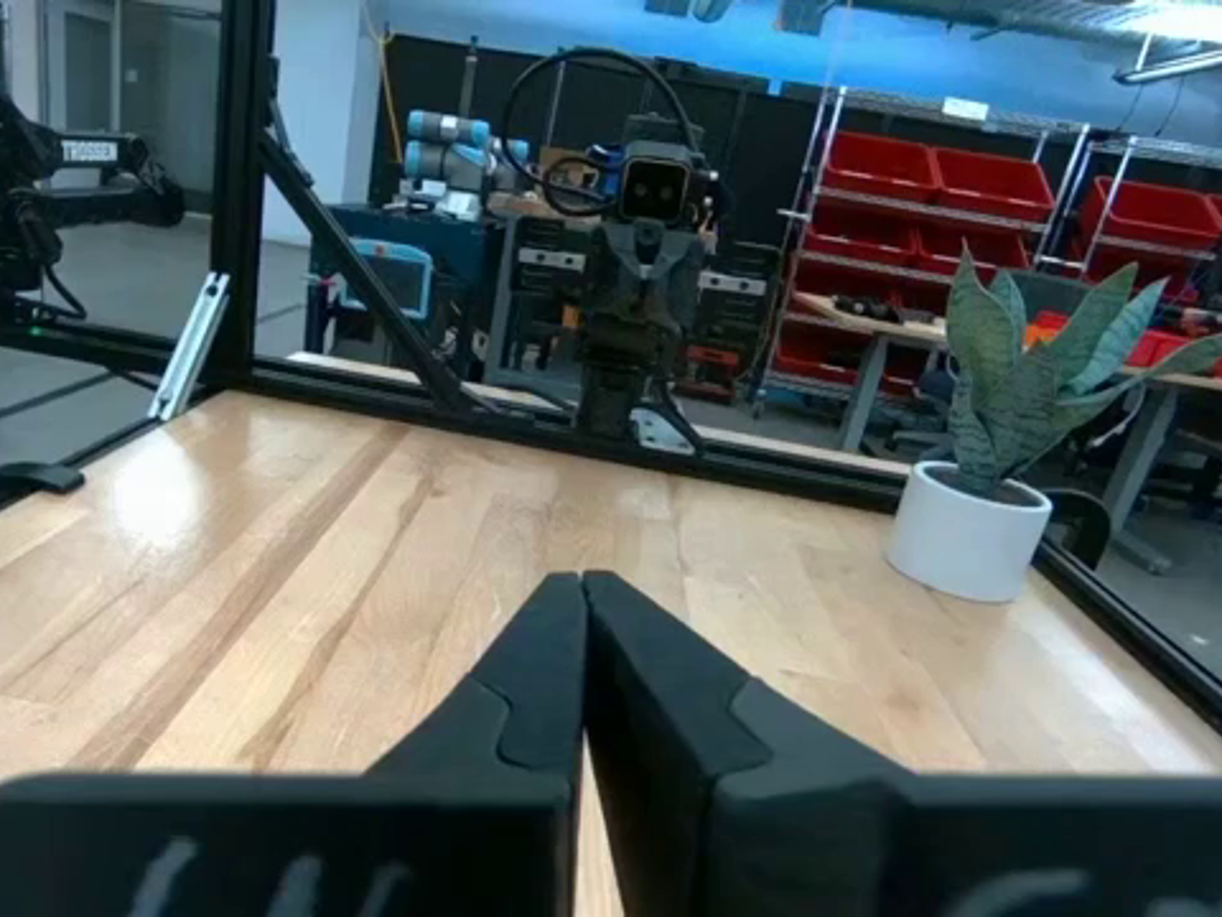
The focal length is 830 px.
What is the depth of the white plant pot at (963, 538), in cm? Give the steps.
Physical size ≈ 7.1 cm
Edges: (947, 592), (978, 498)
Size in pixels = √((978 - 947)² + (592 - 498)²) = 99 px
Distance = focal length · physical size / size in pixels = 830 · 7.1 / 99 = 59.5 cm
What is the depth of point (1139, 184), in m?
3.715
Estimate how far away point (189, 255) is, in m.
5.288
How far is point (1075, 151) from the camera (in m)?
3.829
